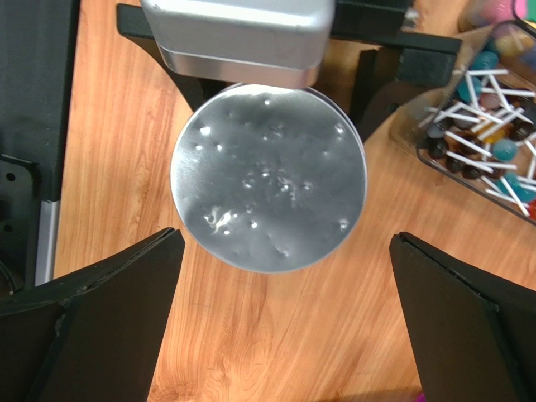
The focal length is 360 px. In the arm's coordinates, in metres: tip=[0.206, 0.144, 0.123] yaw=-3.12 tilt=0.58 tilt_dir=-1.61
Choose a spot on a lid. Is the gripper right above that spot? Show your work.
Lid: pixel (269, 176)
Spot straight below the gripper: (284, 232)
Offset right in the picture ≈ -0.005 m
Offset up in the picture ≈ 0.025 m
Picture right, in the arm's axes = (cos(yaw), sin(yaw)) = (cos(-3.12), sin(-3.12)) = (-1.000, -0.022)
Picture up, in the arm's axes = (-sin(yaw), cos(yaw)) = (0.022, -1.000)
Move = offset right × picture right + offset up × picture up = -0.005 × (-1.000, -0.022) + 0.025 × (0.022, -1.000) = (0.006, -0.025) m
Target = tip + move = (0.206, 0.144) + (0.006, -0.025) = (0.212, 0.119) m
Length of the move = √(0.006² + (-0.025)²) = 0.026 m
Lined up (within 0.02 m)? 0.026 ≥ 0.02, so no
